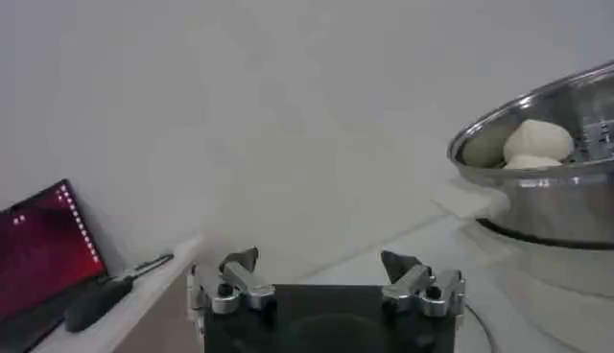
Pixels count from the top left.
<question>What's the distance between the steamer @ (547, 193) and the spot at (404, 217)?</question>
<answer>roughly 45.2 centimetres</answer>
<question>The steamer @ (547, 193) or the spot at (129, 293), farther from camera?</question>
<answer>the spot at (129, 293)</answer>
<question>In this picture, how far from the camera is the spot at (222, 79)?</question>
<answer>roughly 65.2 centimetres</answer>
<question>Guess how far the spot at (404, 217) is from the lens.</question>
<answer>roughly 69.8 centimetres</answer>
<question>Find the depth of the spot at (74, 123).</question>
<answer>roughly 70.1 centimetres</answer>
